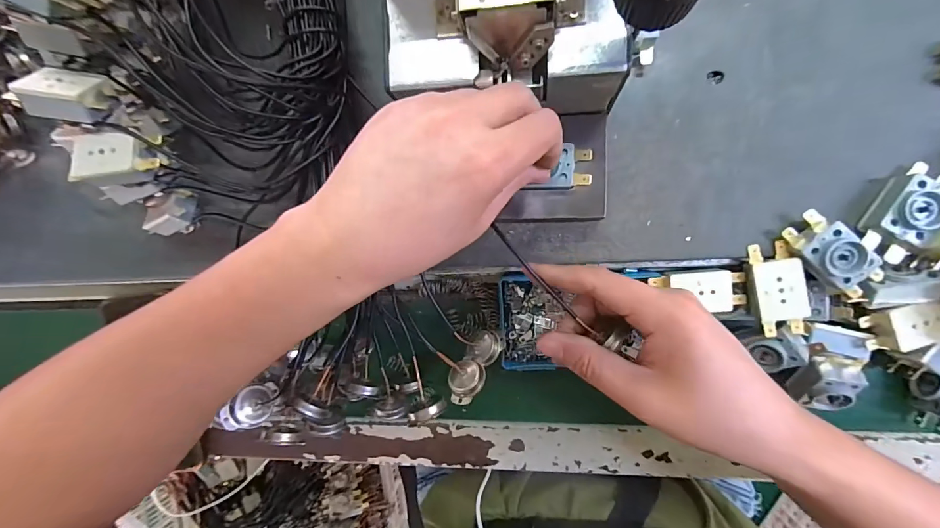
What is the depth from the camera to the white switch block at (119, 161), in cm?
24.6
